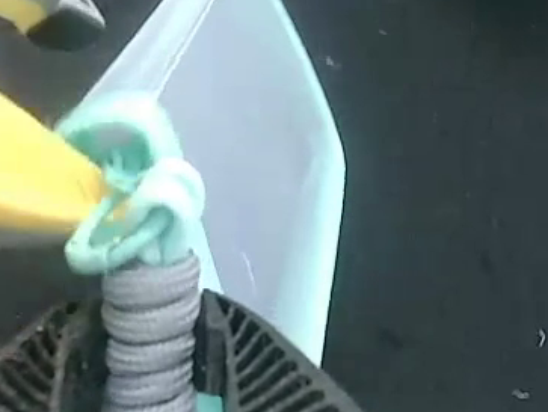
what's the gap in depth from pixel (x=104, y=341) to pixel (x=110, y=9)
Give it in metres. approx. 0.190 meters
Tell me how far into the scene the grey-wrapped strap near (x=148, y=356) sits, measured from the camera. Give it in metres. approx. 0.120 meters
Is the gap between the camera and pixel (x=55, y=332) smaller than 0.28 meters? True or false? true
